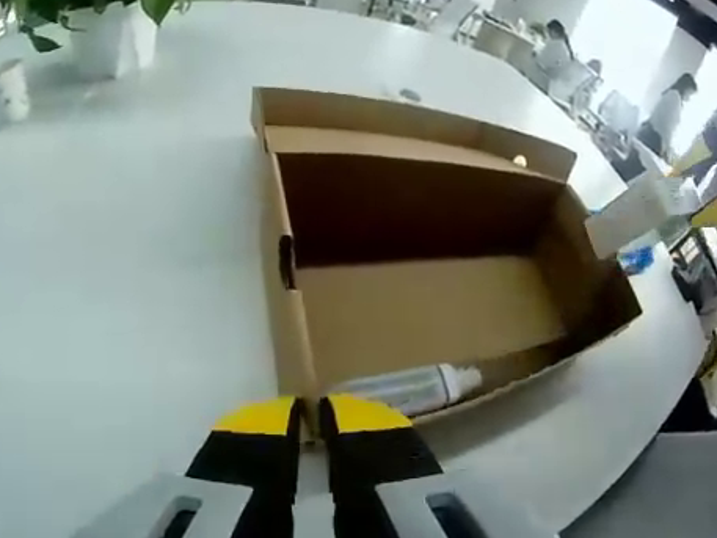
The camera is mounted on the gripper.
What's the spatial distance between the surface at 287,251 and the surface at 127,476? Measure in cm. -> 16.6 cm
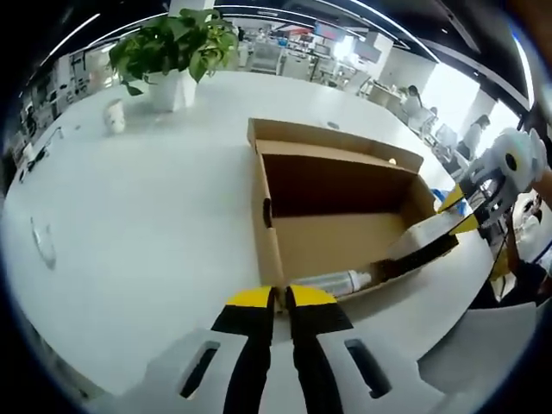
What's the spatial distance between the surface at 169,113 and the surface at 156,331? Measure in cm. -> 49.7 cm
